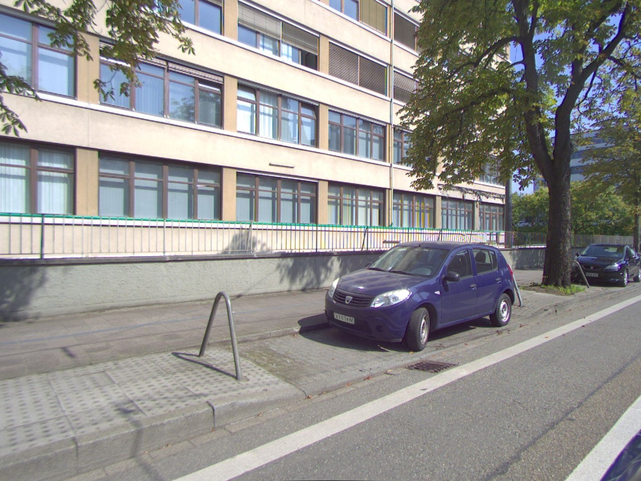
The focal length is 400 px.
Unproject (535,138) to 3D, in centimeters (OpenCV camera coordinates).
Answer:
(605, -277, 1099)

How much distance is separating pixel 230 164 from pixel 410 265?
46.3ft

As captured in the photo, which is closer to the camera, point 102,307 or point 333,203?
point 102,307

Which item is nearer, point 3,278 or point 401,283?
point 401,283

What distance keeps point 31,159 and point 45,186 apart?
0.98 m

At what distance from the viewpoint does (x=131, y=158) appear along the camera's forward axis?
16.3 m

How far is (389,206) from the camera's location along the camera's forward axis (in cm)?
2629

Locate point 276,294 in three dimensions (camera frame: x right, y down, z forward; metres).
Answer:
(-1.04, 1.22, 9.51)

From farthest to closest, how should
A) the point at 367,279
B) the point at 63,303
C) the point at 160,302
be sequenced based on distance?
the point at 160,302 → the point at 63,303 → the point at 367,279

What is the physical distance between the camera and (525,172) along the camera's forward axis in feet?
44.8

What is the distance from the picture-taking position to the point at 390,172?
26.2 meters

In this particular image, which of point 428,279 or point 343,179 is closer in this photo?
point 428,279

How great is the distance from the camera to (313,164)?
22066 mm

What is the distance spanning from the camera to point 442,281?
6031 millimetres

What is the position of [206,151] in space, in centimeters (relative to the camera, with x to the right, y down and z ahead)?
(-514, -384, 1800)

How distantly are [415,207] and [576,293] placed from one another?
18.5 metres

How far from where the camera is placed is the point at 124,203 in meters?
16.4

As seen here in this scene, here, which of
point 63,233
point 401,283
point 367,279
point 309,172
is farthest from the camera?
point 309,172

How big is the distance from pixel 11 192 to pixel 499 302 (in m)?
15.8

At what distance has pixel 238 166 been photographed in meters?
19.1

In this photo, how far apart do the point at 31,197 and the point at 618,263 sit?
20.4m

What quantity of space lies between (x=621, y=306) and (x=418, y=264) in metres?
5.36

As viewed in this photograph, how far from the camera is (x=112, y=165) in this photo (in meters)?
16.1
